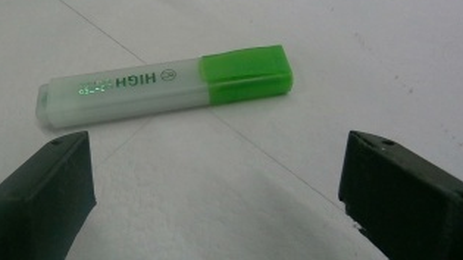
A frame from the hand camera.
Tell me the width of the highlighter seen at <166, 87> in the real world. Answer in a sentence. It's about 0.9 inches across.
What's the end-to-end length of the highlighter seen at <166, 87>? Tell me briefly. About 4.7 inches.
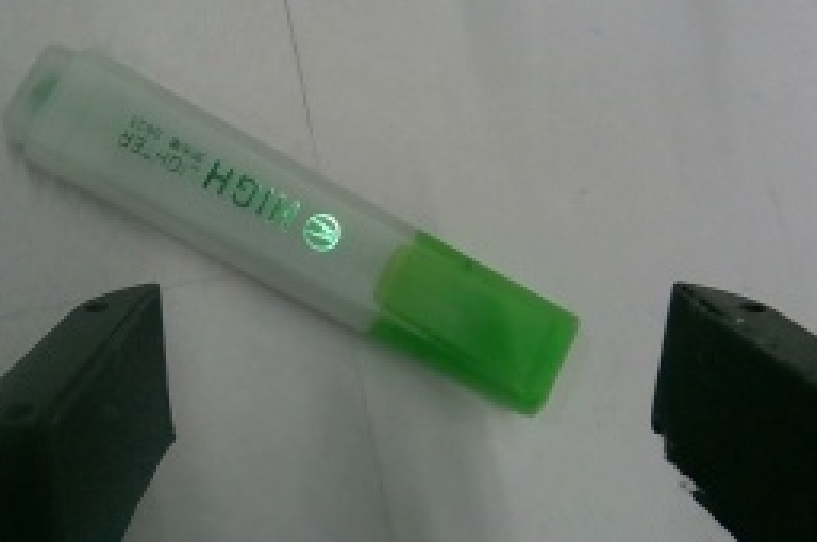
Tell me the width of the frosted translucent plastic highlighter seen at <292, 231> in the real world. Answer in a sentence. It's about 0.9 inches across.
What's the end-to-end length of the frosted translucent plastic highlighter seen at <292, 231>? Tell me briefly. About 4.8 inches.
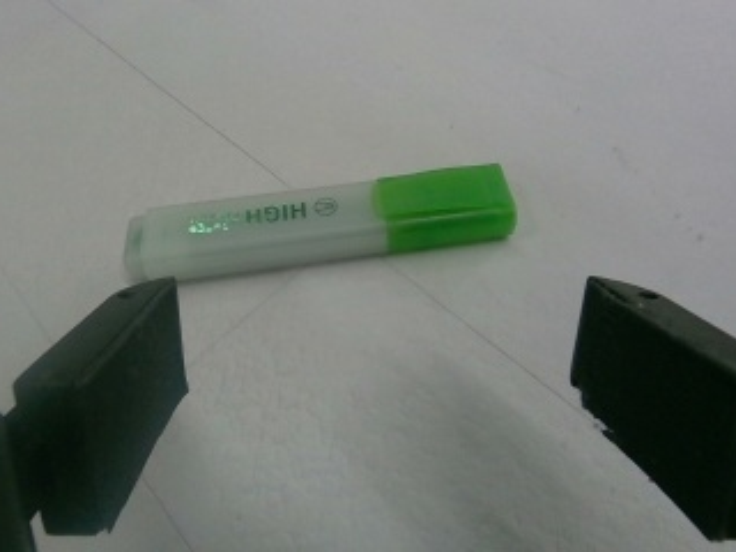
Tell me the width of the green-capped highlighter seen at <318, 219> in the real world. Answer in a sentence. It's about 0.9 inches across.
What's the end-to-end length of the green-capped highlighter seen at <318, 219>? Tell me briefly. About 4.7 inches.
